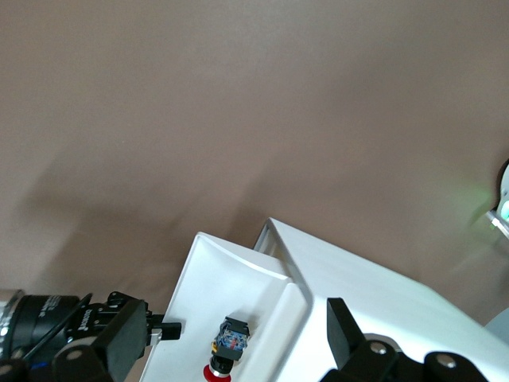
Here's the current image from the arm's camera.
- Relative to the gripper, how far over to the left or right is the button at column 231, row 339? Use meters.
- Roughly 0.018 meters to the left.
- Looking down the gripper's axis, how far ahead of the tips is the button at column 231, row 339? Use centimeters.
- Looks like 20.8 centimeters.
